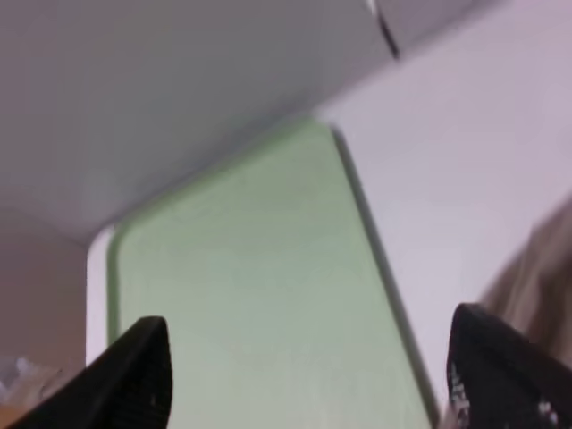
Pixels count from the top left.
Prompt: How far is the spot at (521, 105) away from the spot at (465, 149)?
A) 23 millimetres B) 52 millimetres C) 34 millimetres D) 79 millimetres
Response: B)

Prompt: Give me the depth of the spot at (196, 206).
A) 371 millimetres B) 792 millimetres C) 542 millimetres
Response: C)

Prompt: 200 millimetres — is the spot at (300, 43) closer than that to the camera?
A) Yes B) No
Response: B)

